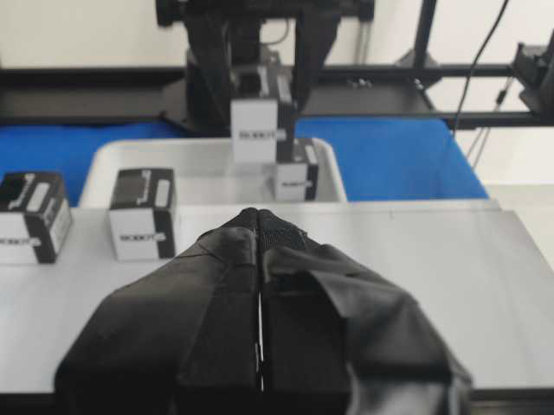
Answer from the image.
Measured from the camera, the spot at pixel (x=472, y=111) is 32.1in away.
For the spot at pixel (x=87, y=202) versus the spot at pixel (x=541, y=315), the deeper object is the spot at pixel (x=87, y=202).
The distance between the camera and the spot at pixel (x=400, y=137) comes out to 30.0in.
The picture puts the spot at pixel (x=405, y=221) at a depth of 20.0in.
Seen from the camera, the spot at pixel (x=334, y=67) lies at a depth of 36.5in.
